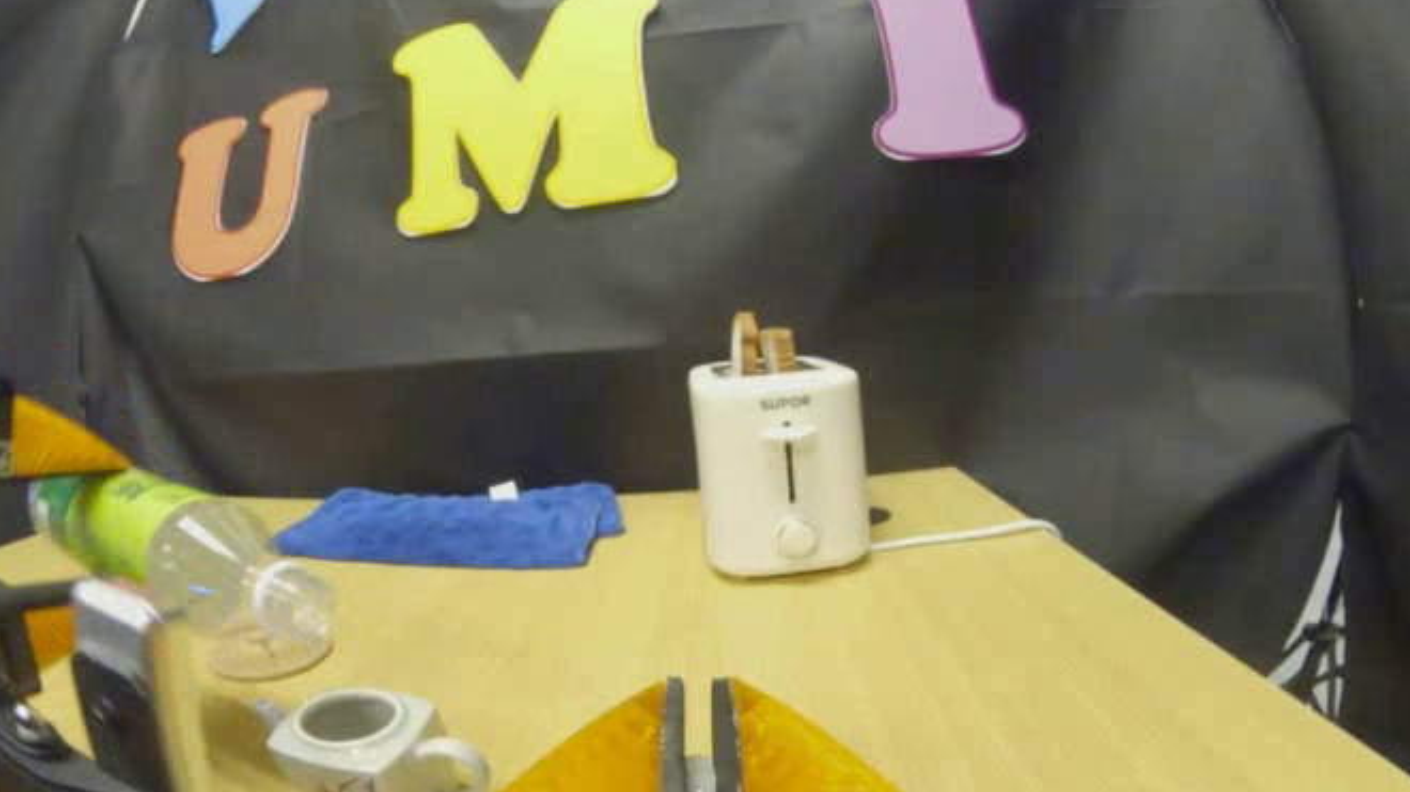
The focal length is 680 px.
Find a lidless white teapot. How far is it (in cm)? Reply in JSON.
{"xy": [377, 756], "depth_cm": 18.2}
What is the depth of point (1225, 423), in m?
0.568
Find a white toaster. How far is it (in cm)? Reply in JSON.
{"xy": [778, 464], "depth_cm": 47.4}
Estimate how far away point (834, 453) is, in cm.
47.5
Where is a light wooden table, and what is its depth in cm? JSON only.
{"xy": [1043, 731], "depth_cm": 24.1}
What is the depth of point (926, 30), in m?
0.597
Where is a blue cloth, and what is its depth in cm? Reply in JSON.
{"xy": [456, 524], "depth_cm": 62.5}
